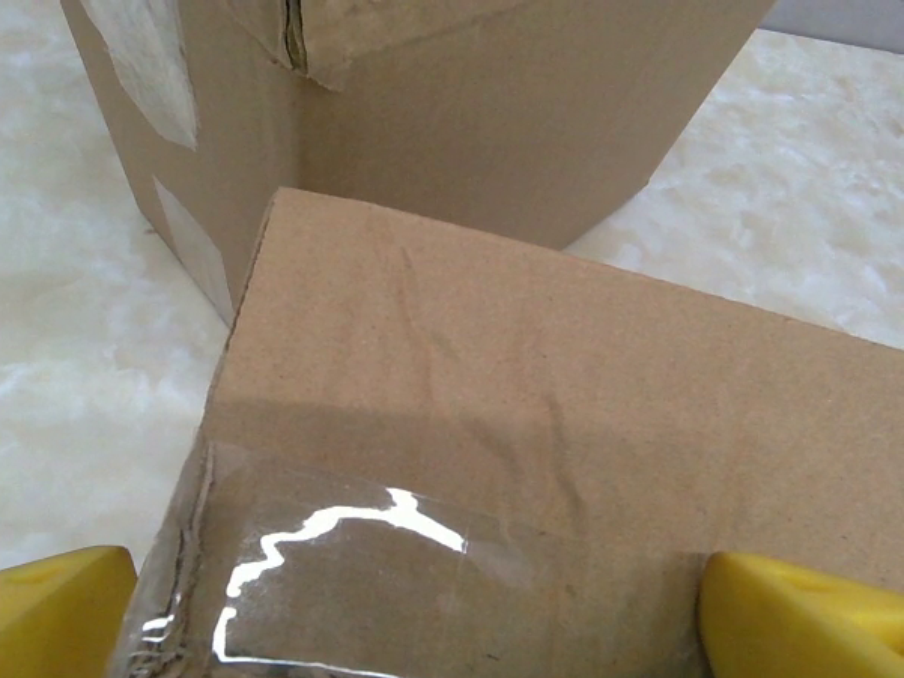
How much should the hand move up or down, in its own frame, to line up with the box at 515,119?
Go 62mm up.
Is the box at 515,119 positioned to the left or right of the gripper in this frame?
Right, judging by the image.
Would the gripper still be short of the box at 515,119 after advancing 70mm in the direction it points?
Yep.
